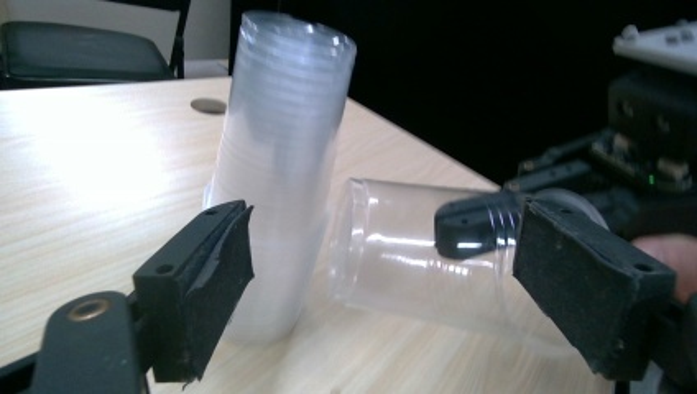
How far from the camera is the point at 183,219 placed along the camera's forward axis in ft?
0.973

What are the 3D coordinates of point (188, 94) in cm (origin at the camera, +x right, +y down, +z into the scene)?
(-21.5, -13.8, 47.9)

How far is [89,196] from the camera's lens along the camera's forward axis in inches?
11.34

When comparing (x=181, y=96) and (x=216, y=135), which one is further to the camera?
(x=181, y=96)

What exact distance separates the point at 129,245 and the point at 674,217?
324 millimetres

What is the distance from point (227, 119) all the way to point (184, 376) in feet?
0.394

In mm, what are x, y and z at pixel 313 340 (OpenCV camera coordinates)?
(-23, 98, 242)

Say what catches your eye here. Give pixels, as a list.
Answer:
- single clear cup (403, 253)

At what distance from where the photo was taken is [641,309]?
0.181 feet

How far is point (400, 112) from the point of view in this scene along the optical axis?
106.6cm

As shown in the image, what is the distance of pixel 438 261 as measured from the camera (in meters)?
0.163

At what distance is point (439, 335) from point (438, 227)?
0.150 meters

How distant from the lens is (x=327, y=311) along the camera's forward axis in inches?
10.41

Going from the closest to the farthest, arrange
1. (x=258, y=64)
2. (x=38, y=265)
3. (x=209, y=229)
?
(x=209, y=229) < (x=258, y=64) < (x=38, y=265)

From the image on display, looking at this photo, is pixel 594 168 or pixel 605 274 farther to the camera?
pixel 594 168

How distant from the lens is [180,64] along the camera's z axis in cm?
109.3

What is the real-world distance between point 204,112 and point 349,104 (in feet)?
0.836

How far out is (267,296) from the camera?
7.88 inches
